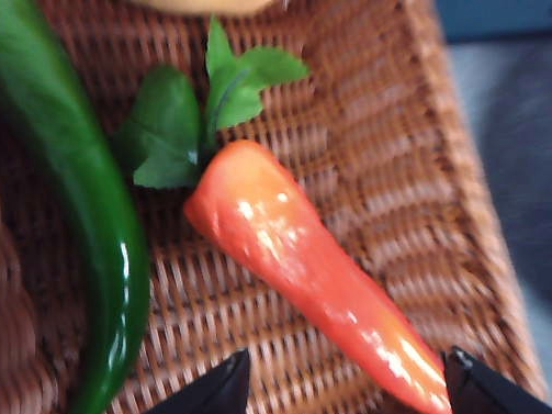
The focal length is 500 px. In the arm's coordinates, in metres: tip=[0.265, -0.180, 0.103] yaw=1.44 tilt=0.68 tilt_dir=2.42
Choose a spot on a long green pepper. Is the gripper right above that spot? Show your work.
Long green pepper: pixel (83, 231)
Spot straight below the gripper: (267, 364)
Error right in the picture ≈ -0.069 m
Error up in the picture ≈ 0.043 m
Picture right, in the arm's axes = (cos(yaw), sin(yaw)) = (cos(1.44), sin(1.44)) = (0.130, 0.991)
Picture up, in the arm's axes = (-sin(yaw), cos(yaw)) = (-0.991, 0.130)
Move = error right × picture right + error up × picture up = -0.069 × (0.130, 0.991) + 0.043 × (-0.991, 0.130) = (-0.052, -0.063) m
Target = tip + move = (0.265, -0.180) + (-0.052, -0.063) = (0.213, -0.243) m
Distance to move = √((-0.052)² + (-0.063)²) = 0.082 m
Lined up (within 0.02 m)? 0.082 ≥ 0.02, so no
